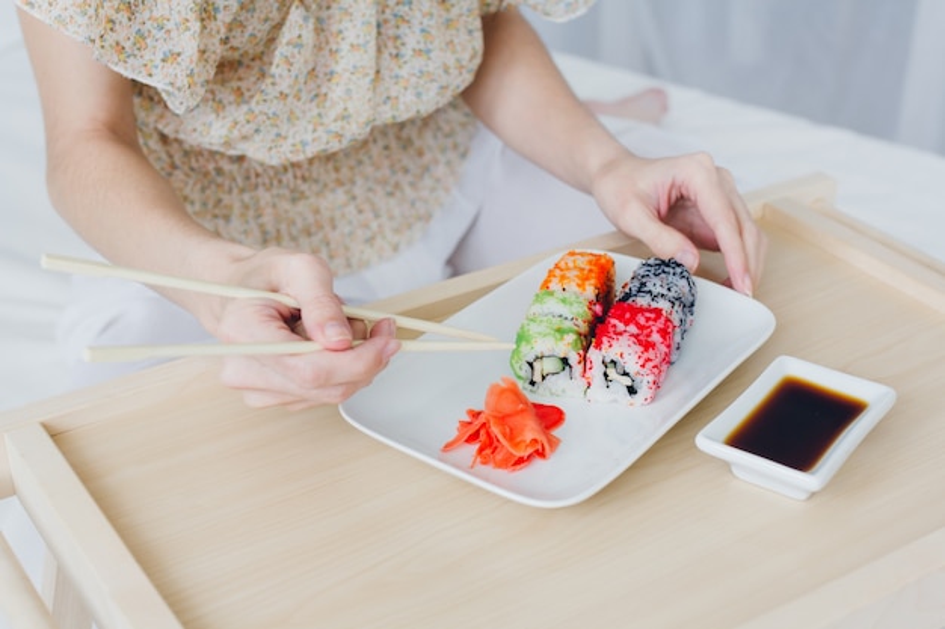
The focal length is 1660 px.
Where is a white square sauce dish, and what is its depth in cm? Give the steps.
Pixel: (796, 426)
Endpoints: (707, 453), (894, 391)
Apparent size = √((894 - 707)² + (453 - 391)²) = 197 px
True size ≈ 9.1 cm
Depth = focal length · true size / apparent size = 1660 · 9.1 / 197 = 76.7 cm
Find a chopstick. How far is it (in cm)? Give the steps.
Pixel: (239, 290)
Endpoints: (40, 263), (492, 340)
Apparent size = √((492 - 40)² + (340 - 263)²) = 459 px
True size ≈ 19.2 cm
Depth = focal length · true size / apparent size = 1660 · 19.2 / 459 = 69.4 cm
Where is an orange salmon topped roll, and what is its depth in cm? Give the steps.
Pixel: (563, 323)
Endpoints: (536, 392), (591, 252)
Apparent size = √((591 - 536)² + (392 - 252)²) = 150 px
True size ≈ 7.4 cm
Depth = focal length · true size / apparent size = 1660 · 7.4 / 150 = 81.9 cm
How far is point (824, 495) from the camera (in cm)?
74.3
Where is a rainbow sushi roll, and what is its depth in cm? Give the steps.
Pixel: (640, 334)
Endpoints: (606, 400), (678, 263)
Apparent size = √((678 - 606)² + (400 - 263)²) = 155 px
True size ≈ 7.5 cm
Depth = focal length · true size / apparent size = 1660 · 7.5 / 155 = 80.3 cm
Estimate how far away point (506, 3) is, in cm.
107.2
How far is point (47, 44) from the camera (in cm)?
90.0
